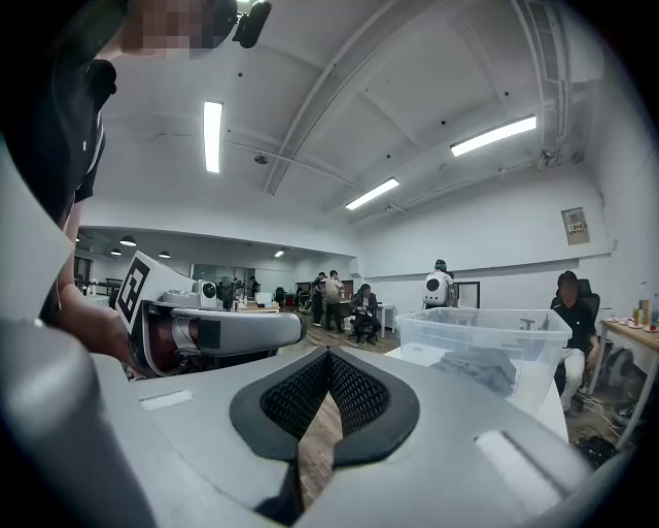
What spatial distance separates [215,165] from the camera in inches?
64.41

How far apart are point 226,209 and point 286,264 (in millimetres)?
2827

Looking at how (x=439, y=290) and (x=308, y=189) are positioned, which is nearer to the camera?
(x=439, y=290)

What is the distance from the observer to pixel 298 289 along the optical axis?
5479 millimetres

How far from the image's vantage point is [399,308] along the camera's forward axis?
364.5cm

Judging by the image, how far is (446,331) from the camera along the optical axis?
0.41 m

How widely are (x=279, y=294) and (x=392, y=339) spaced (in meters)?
3.74

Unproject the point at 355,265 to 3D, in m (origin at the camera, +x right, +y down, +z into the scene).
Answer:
(0.802, -0.040, 4.700)

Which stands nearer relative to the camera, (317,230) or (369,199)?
(369,199)

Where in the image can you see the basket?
(484, 331)

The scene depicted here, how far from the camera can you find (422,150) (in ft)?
5.99

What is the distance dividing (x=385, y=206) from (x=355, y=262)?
1.85m

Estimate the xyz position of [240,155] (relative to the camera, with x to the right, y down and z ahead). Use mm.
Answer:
(-1594, -2001, 2213)

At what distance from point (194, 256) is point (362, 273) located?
5.71m

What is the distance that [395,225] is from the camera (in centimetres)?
373.4

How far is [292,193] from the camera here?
3494 millimetres

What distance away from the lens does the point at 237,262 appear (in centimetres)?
478.4

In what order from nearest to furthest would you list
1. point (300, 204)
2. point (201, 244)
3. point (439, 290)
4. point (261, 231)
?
point (439, 290), point (261, 231), point (300, 204), point (201, 244)
